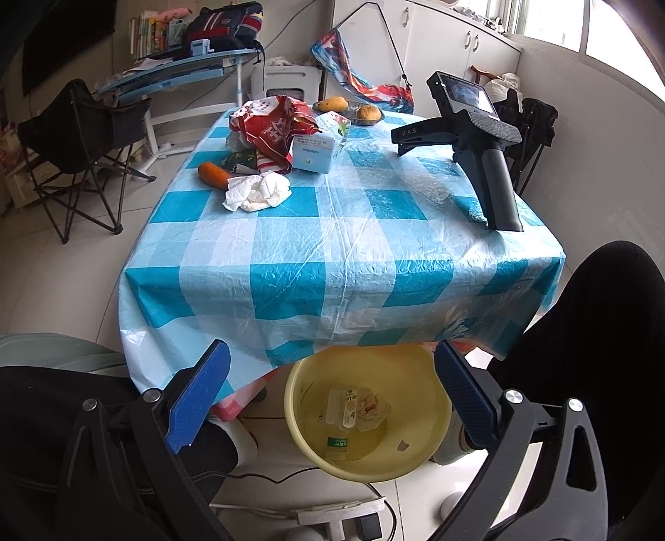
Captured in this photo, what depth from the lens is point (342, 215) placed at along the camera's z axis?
22.8 cm

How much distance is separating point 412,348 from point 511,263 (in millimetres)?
187

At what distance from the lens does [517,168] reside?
994mm

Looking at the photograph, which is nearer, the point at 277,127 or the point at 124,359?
the point at 277,127

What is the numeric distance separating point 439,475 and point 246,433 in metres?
0.414

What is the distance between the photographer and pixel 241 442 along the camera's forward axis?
12.85 inches

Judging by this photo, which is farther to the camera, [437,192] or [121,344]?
[121,344]

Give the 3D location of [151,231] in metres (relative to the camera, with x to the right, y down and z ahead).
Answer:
(-0.163, -0.035, 0.189)

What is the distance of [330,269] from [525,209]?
31.3 centimetres

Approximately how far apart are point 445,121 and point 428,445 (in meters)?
0.383

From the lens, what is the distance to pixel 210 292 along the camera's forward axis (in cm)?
17.3

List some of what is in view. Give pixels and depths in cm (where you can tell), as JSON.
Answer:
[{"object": "flattened plastic bottle", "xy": [342, 416], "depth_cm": 43.9}, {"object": "power strip", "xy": [333, 516]}, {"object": "yellow basin", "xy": [297, 420]}, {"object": "milk carton", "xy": [318, 146], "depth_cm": 23.8}, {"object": "blue-checked table", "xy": [353, 250], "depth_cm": 19.6}, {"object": "crumpled white tissue", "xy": [258, 192], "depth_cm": 21.6}]

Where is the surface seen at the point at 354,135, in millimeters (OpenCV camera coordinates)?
(39, -222, 382)

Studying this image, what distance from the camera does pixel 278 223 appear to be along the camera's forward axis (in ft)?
0.689

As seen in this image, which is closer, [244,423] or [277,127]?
[277,127]

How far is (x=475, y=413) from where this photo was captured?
2.65 inches

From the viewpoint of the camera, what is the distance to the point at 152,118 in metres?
1.024

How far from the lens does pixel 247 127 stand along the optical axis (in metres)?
0.242
